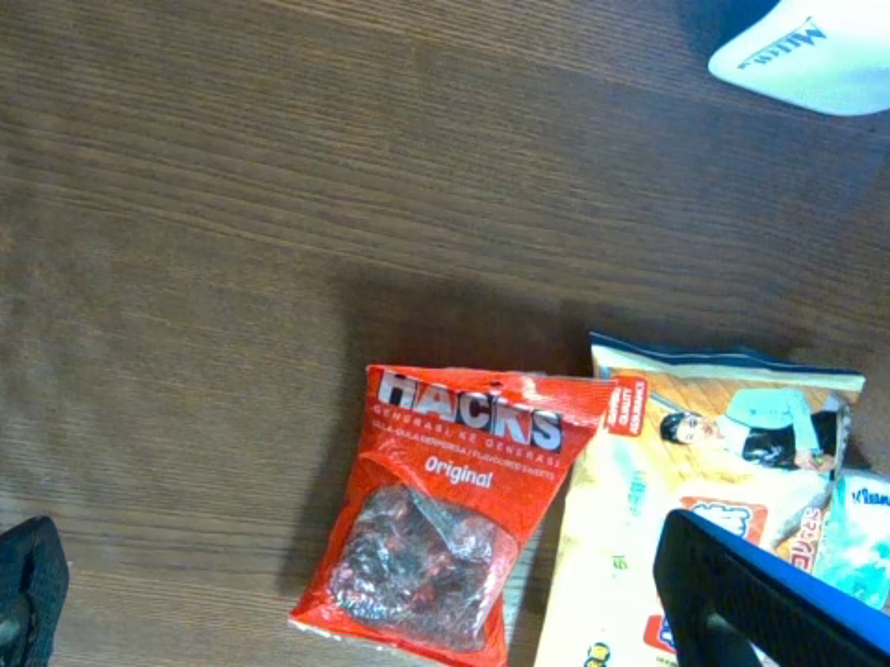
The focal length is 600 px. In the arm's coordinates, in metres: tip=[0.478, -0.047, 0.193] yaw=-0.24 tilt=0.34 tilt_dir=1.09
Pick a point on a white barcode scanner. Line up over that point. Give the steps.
White barcode scanner: pixel (842, 56)
Where the gripper would land: (329, 352)
Offset right in the picture ~ 0.211 m
Offset up in the picture ~ 0.131 m
Picture right, in the arm's axes = (cos(yaw), sin(yaw)) = (cos(-0.24), sin(-0.24)) = (0.971, -0.238)
Picture up, in the arm's axes = (-sin(yaw), cos(yaw)) = (0.238, 0.971)
Move = offset right * picture right + offset up * picture up = 0.211 * (0.971, -0.238) + 0.131 * (0.238, 0.971) = (0.236, 0.077) m
New position = tip + move = (0.478, -0.047) + (0.236, 0.077) = (0.714, 0.030) m
Distance to move = sqrt(0.236**2 + 0.077**2) = 0.248 m
Lined up to begin with (within 0.02 m)? 0.248 >= 0.02, so no
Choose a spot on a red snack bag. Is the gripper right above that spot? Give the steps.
Red snack bag: pixel (477, 436)
Where the gripper would land: (329, 352)
Offset right in the picture ~ 0.067 m
Offset up in the picture ~ -0.034 m
Picture right, in the arm's axes = (cos(yaw), sin(yaw)) = (cos(-0.24), sin(-0.24)) = (0.971, -0.238)
Picture up, in the arm's axes = (-sin(yaw), cos(yaw)) = (0.238, 0.971)
Move = offset right * picture right + offset up * picture up = 0.067 * (0.971, -0.238) + (-0.034) * (0.238, 0.971) = (0.057, -0.049) m
New position = tip + move = (0.478, -0.047) + (0.057, -0.049) = (0.535, -0.096) m
Distance to move = sqrt(0.057**2 + (-0.049)**2) = 0.075 m
Lined up (within 0.02 m)? 0.075 >= 0.02, so no
